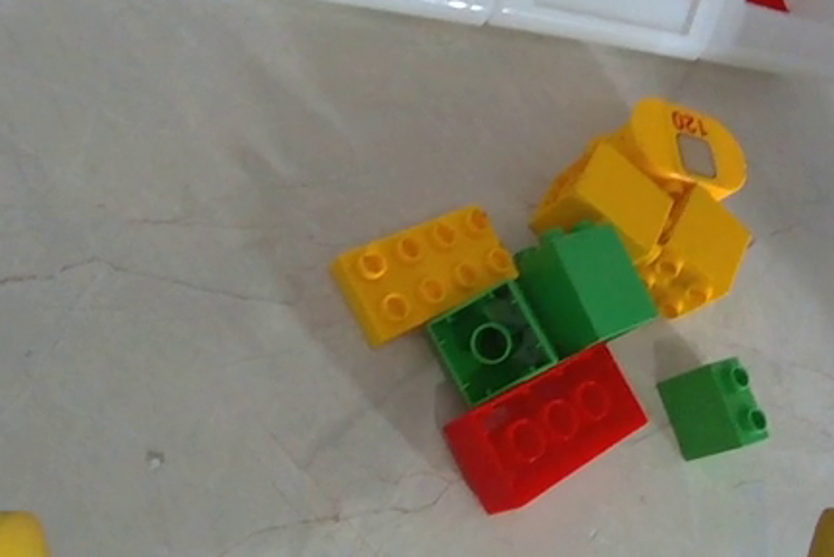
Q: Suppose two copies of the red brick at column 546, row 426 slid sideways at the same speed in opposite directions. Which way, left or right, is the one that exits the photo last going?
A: Left
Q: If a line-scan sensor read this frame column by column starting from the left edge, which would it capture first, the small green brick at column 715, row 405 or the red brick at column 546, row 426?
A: The red brick
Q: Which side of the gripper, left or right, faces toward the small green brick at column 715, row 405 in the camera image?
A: Right
